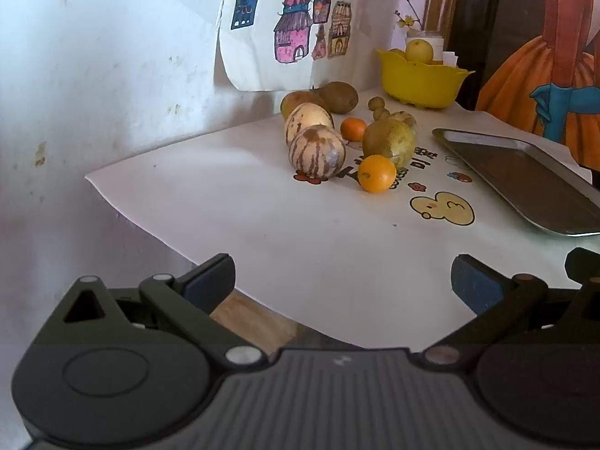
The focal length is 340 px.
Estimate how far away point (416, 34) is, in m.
0.650
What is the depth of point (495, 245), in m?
0.253
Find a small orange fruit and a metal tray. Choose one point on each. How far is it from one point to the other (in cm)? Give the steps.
Small orange fruit: at (376, 172), depth ≈ 28.9 cm
Metal tray: at (539, 186), depth ≈ 39.0 cm
Gap in the image plane ≈ 22.9 cm
Depth gap = 39.0 − 28.9 = 10.1 cm
Distance = √(gap in the image plane² + depth gap²) = √(22.9² + 10.1²) = 25.0 cm
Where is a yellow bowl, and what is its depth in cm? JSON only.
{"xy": [422, 85], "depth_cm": 64.7}
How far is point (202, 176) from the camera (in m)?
0.270
